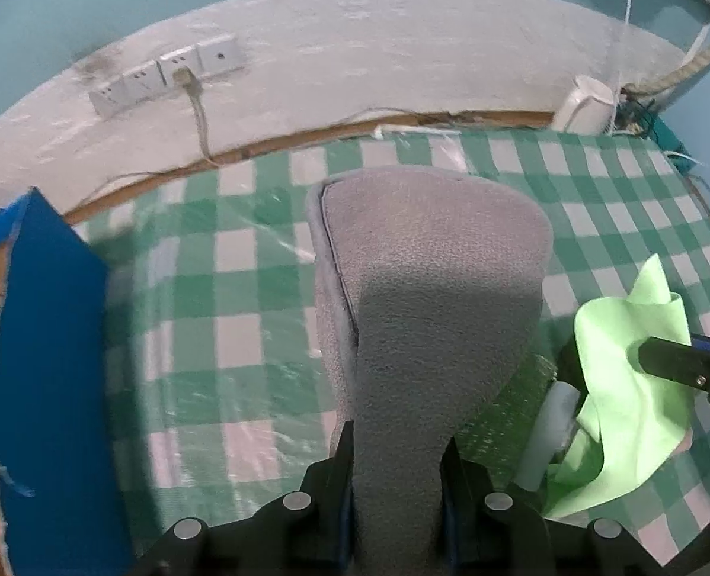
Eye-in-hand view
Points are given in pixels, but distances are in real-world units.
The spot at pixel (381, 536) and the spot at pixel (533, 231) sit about 13.0 cm from each other.
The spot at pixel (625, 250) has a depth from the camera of 27.8 cm.
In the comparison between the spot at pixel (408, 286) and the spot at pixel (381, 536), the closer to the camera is the spot at pixel (381, 536).
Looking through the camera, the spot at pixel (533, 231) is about 14.2 cm away.
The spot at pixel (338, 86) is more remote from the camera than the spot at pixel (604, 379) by 61.6 cm.
